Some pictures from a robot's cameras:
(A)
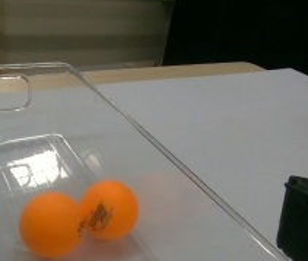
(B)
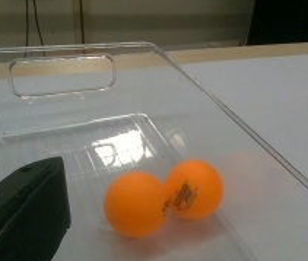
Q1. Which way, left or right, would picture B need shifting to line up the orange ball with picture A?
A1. Left.

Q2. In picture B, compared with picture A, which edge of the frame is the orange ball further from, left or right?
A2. Left.

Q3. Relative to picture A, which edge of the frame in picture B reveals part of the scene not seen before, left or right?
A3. Left.

